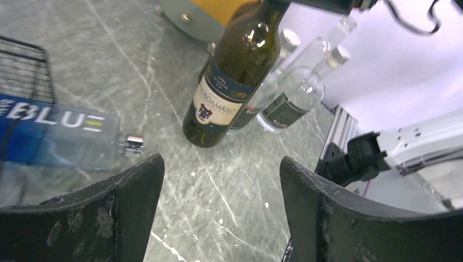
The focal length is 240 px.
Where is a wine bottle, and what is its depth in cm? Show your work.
Location: (242, 62)
Edges: (212, 58), (260, 83)
Size in the image = √((260 - 212)² + (83 - 58)²) = 54 px
Actual size ≈ 6.6 cm
Distance from the camera = focal length · actual size / size in the image = 240 · 6.6 / 54 = 29.3 cm
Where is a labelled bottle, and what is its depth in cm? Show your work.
Location: (301, 84)
Edges: (257, 123), (346, 52)
Size in the image = √((346 - 257)² + (123 - 52)²) = 114 px
Actual size ≈ 23.1 cm
Distance from the camera = focal length · actual size / size in the image = 240 · 23.1 / 114 = 48.6 cm
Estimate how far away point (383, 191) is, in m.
0.678
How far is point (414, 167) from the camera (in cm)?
72.1
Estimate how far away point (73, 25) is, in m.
0.452
